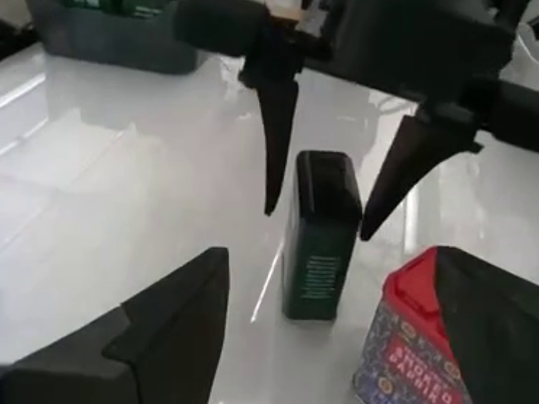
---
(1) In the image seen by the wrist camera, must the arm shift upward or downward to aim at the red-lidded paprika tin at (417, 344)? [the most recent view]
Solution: down
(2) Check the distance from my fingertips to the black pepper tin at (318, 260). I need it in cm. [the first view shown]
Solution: ~13.2 cm
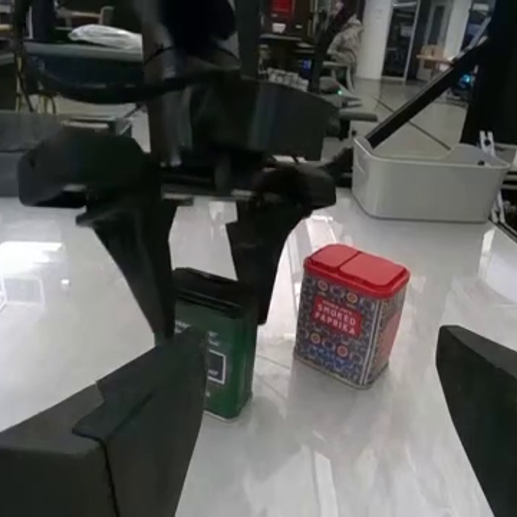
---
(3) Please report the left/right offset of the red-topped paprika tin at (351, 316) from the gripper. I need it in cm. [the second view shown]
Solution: right: 3.5 cm
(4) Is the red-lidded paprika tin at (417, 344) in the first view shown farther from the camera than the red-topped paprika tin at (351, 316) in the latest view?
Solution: nope
